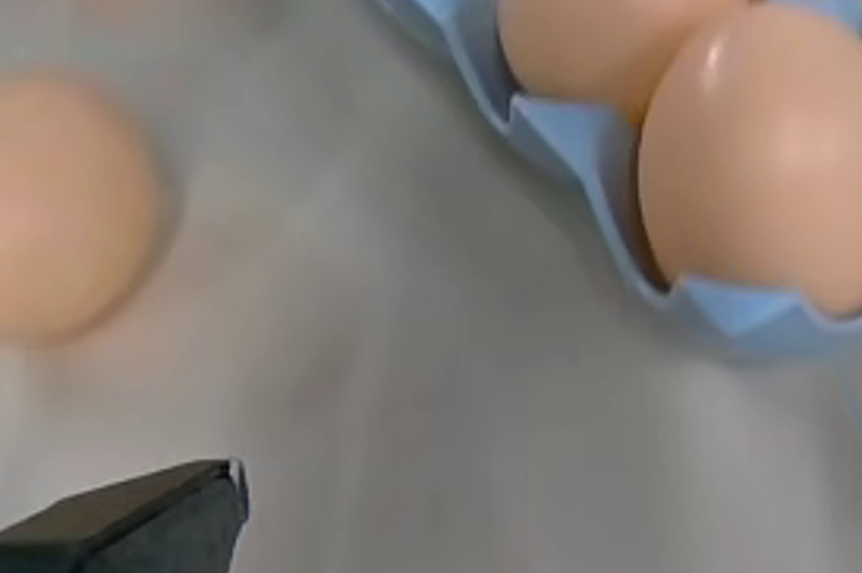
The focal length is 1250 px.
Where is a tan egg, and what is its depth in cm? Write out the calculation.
Position in the image: (23, 187)
Edges: (25, 73), (25, 341)
Size in pixels = 341 − 73 = 268 px
Actual size ≈ 4.4 cm
Distance = focal length × actual size / size in pixels = 1250 × 4.4 / 268 = 20.5 cm
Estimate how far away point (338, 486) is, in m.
0.186
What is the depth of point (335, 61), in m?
0.261
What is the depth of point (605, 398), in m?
0.194
